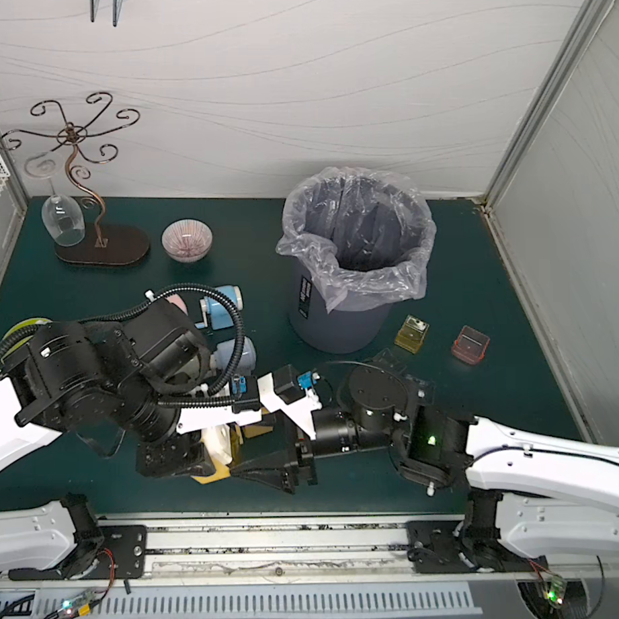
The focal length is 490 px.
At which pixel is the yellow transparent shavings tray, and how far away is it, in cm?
(412, 333), 99.5 cm
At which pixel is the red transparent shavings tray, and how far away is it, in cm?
(470, 346), 97.5 cm
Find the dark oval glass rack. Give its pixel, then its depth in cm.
(126, 246), 113.3 cm
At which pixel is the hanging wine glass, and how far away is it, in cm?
(62, 219), 91.4 cm
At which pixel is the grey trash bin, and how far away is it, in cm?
(343, 331), 98.0 cm
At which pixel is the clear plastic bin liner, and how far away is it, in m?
(359, 235), 0.973 m
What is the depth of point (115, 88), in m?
1.03
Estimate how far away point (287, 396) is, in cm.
54.7
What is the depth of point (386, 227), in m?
0.89
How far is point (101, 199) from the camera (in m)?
1.02
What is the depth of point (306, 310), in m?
0.90
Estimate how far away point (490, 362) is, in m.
0.96
